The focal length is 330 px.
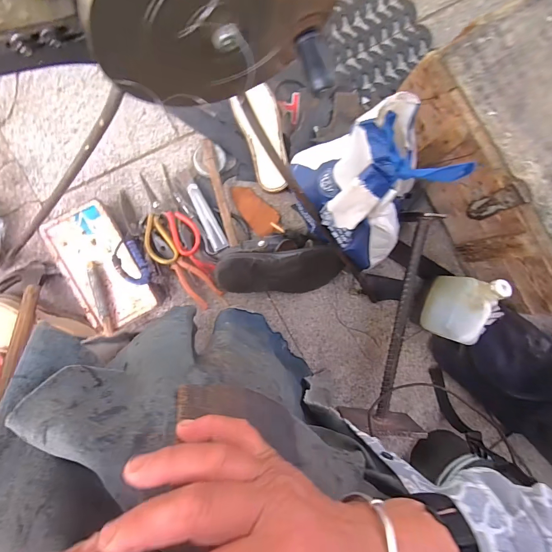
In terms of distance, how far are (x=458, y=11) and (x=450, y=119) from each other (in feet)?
1.25

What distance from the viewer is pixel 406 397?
0.68m

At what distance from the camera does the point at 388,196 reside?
44.0 cm

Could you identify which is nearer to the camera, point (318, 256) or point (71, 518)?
point (71, 518)

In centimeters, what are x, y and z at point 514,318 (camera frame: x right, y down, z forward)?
(44.8, 8.0, 61.3)

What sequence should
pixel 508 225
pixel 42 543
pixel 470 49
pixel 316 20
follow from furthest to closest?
pixel 508 225 > pixel 470 49 > pixel 316 20 > pixel 42 543

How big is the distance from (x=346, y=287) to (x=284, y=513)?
1.790ft

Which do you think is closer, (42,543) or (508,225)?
(42,543)

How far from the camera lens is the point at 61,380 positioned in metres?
0.23

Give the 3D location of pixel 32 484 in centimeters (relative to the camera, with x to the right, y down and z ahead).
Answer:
(-15.9, 13.6, 21.3)

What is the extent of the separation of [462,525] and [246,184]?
594 mm

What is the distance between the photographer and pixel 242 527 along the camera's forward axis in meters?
0.15

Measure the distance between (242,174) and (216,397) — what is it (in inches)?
20.18

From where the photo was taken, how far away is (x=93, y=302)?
0.57 metres

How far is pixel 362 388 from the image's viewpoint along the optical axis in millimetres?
668

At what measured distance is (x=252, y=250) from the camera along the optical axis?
0.59m

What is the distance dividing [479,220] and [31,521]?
688 mm

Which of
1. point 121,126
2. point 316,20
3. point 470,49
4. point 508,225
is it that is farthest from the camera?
point 121,126

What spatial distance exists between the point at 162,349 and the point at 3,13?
0.26 m

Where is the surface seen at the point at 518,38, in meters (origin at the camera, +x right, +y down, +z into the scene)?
(0.354, -0.348, 0.477)

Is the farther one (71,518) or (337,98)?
(337,98)

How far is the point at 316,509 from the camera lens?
0.17 meters

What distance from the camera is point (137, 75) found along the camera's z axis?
0.22 metres
